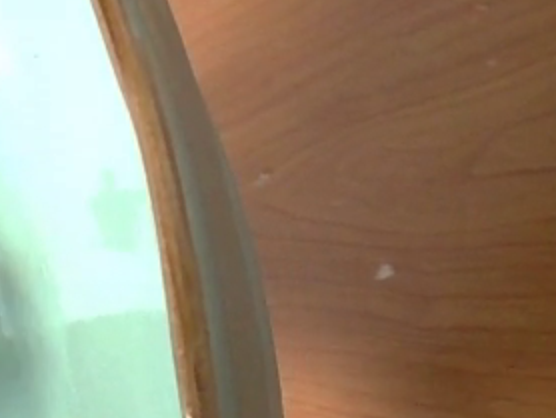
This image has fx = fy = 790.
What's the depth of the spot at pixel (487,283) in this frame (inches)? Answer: Roughly 8.6 inches from the viewpoint.
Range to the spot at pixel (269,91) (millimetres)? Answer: The spot at pixel (269,91) sits about 316 millimetres away.
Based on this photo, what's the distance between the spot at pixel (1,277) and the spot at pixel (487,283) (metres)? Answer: About 0.132 metres apart.
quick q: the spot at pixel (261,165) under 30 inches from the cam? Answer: Yes.
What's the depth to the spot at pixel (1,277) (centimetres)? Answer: Estimated at 20.3 centimetres.
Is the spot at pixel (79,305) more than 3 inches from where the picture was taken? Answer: Yes.
